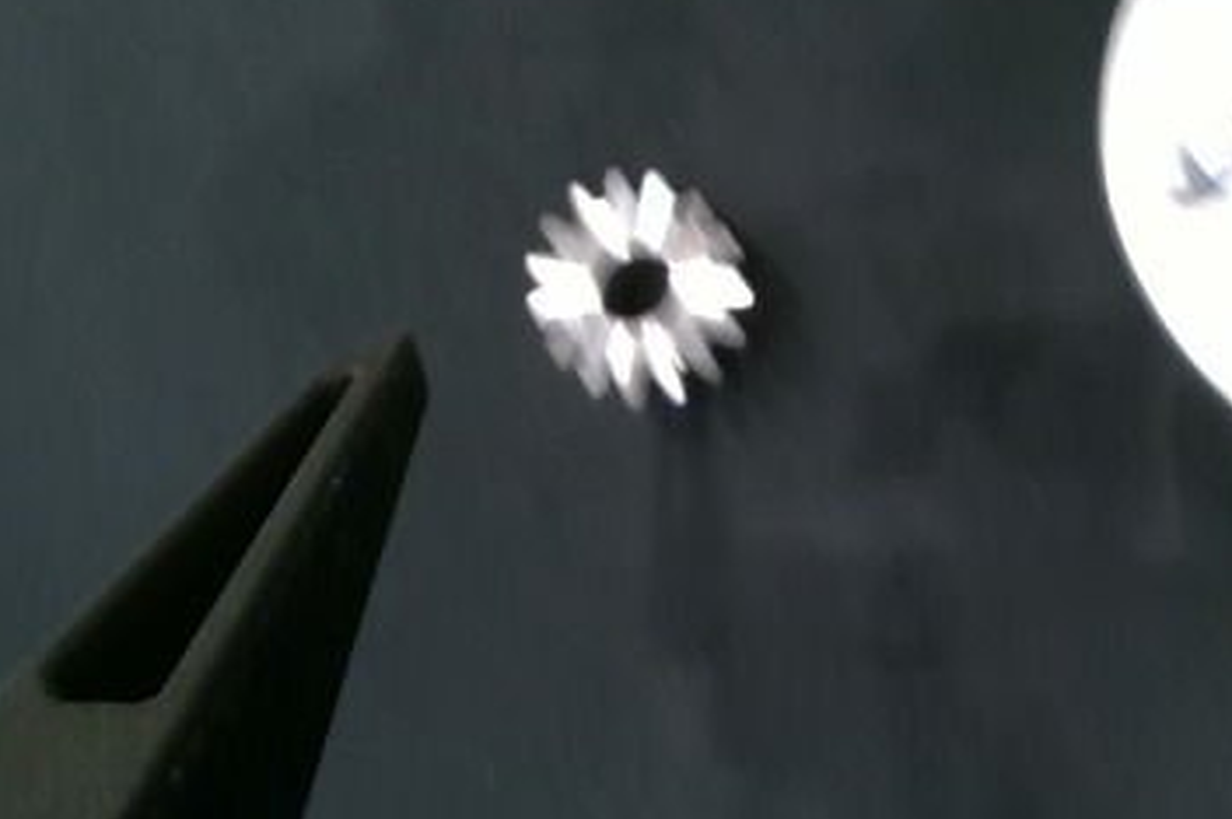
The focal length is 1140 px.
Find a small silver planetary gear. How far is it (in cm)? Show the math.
Position in the image: (638, 295)
Opposite edges: (568, 367), (709, 211)
Size in pixels = √((709 − 568)² + (367 − 211)²) = 210 px
Physical size ≈ 4.0 cm
Distance from the camera = focal length × physical size ÷ size in pixels = 1140 × 4.0 ÷ 210 = 21.7 cm
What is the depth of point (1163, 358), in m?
0.23
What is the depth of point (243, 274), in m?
0.25
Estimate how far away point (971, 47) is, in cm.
22.8
